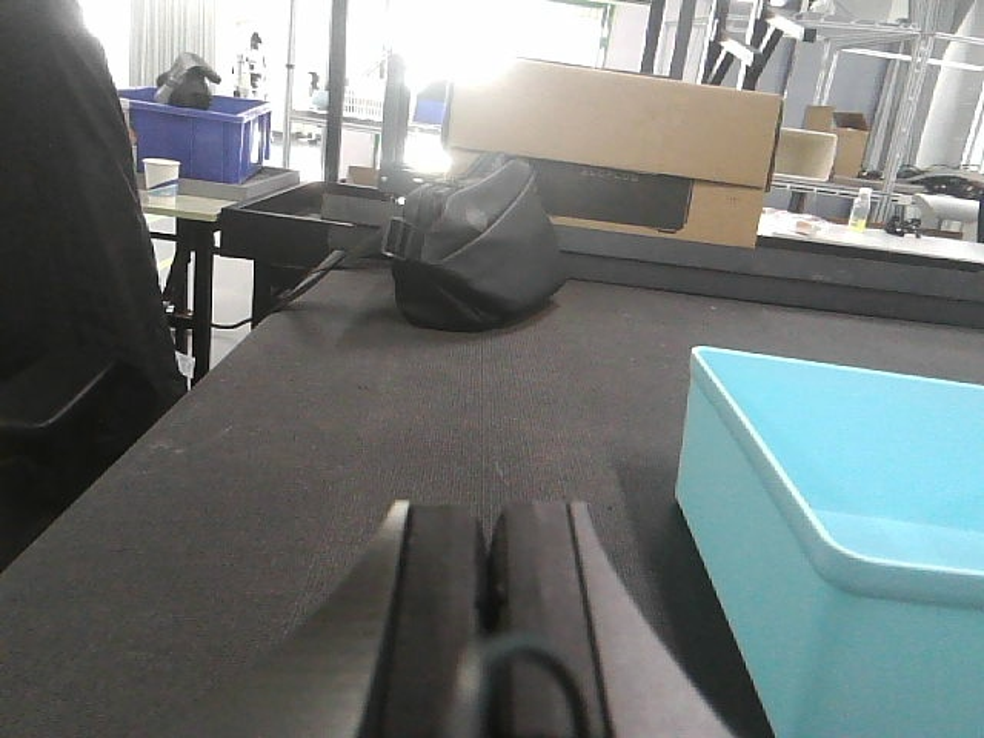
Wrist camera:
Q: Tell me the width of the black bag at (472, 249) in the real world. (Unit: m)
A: 0.177m.
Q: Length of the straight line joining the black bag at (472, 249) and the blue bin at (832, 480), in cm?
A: 46.7cm.
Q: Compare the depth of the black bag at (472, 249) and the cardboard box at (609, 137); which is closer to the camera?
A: The black bag.
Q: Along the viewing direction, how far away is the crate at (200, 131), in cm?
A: 188.3cm.
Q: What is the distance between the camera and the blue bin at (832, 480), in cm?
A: 49.3cm.
